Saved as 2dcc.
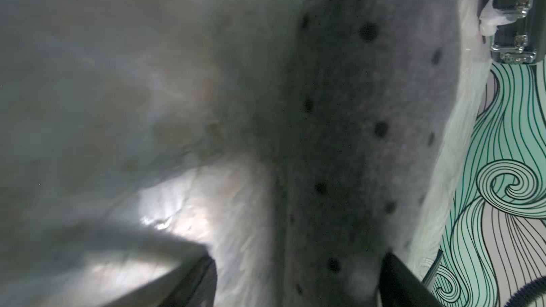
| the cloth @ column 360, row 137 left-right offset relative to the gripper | 2.0 cm to the right |
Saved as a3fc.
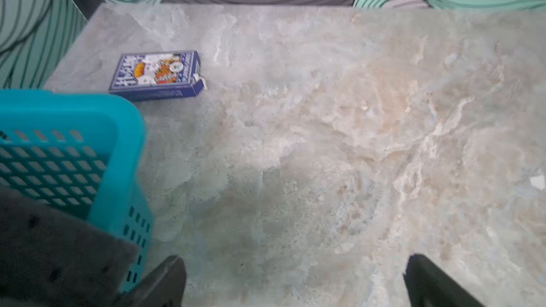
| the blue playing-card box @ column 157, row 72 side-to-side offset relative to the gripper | 16.1 cm to the left |
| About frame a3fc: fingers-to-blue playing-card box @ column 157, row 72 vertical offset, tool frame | 2.8 cm up |
